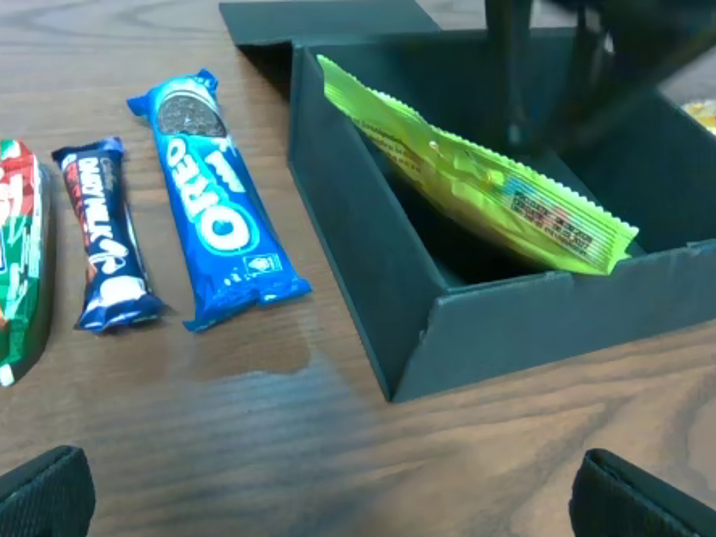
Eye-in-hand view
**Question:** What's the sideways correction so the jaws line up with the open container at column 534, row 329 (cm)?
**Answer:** right by 8.9 centimetres

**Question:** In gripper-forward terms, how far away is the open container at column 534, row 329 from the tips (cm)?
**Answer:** 12.3 centimetres

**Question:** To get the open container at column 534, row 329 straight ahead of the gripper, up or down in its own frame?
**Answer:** down

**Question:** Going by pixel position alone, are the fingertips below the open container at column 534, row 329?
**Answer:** yes

